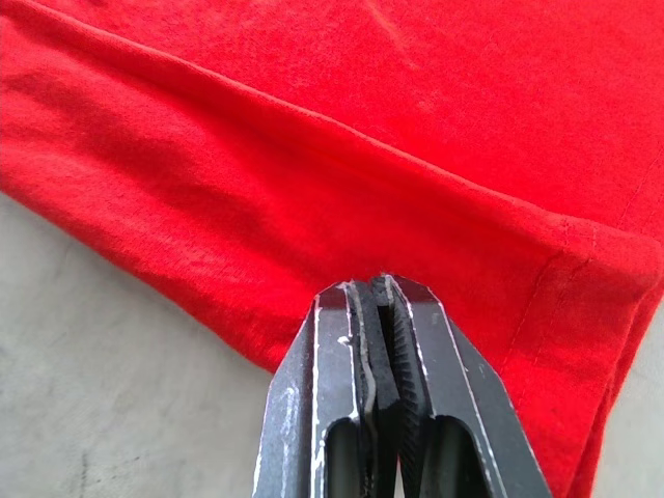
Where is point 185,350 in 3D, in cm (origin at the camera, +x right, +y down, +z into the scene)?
(-4.2, 3.0, 11.7)

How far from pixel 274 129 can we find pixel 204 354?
6.7 cm

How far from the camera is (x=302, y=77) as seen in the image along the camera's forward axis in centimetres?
12.7

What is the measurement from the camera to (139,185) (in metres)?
0.12

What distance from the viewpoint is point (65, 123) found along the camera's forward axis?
0.420 ft

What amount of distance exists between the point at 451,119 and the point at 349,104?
3.1 cm

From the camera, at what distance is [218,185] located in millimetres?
115

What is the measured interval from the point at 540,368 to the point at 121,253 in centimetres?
11.3

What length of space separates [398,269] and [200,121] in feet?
0.24

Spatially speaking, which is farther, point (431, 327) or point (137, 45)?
point (137, 45)

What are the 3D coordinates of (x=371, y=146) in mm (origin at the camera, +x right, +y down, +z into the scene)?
(11, -27, 110)

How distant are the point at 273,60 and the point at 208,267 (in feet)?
0.23

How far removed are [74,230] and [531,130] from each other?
0.458 feet

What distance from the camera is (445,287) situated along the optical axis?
0.10 m

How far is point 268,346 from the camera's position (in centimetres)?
10.2

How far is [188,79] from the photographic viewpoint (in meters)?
0.12

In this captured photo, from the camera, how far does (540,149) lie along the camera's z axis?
119 millimetres

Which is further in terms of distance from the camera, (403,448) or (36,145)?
(36,145)

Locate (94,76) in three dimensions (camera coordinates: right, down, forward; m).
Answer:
(-0.079, -0.056, 0.133)

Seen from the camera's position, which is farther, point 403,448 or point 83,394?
point 83,394

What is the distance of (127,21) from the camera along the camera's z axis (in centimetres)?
14.1
